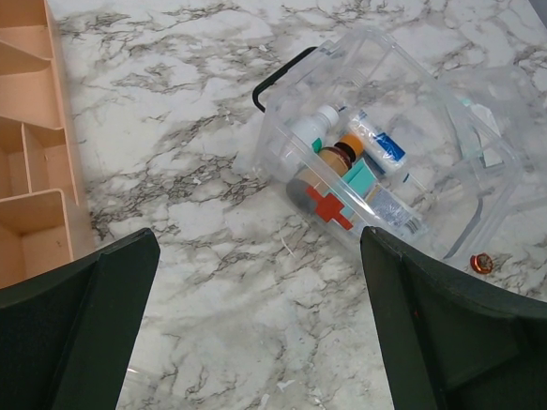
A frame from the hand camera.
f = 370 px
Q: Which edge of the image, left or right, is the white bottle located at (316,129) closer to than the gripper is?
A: Right
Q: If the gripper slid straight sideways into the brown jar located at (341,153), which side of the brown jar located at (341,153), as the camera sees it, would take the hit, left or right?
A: Left
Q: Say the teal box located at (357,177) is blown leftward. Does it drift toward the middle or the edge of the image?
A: The middle
